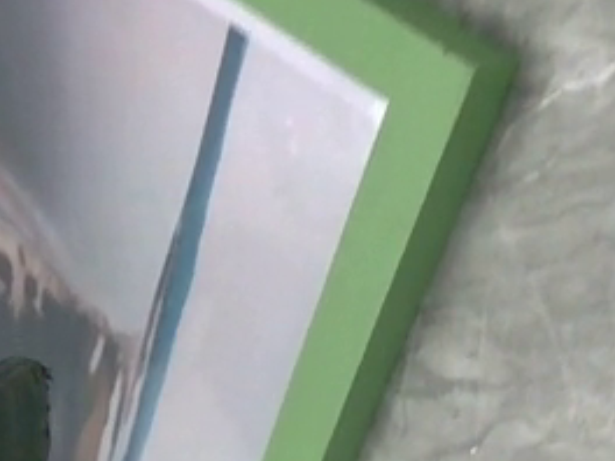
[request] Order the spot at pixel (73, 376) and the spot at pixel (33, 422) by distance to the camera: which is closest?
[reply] The spot at pixel (33, 422)
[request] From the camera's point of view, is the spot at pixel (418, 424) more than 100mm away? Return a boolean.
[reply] True
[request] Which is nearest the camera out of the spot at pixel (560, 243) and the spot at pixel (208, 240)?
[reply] The spot at pixel (560, 243)
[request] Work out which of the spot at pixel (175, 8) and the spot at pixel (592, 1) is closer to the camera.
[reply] The spot at pixel (592, 1)
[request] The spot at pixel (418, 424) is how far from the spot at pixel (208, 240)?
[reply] 91mm
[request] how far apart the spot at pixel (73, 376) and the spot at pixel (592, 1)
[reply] 266mm
